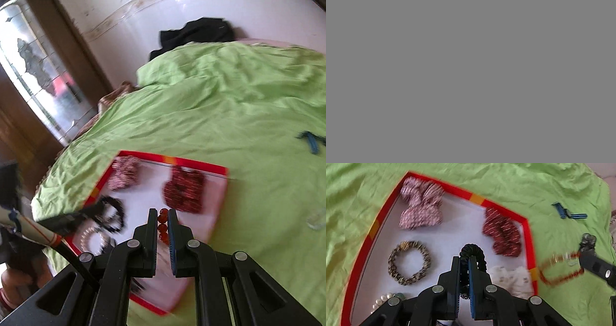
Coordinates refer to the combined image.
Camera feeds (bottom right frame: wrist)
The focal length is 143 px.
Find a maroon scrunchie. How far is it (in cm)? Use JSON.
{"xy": [502, 238], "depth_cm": 21.9}
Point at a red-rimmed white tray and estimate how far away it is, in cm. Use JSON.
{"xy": [373, 231], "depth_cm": 16.1}
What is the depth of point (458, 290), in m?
0.080
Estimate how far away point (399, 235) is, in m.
0.190
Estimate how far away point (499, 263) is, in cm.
22.9
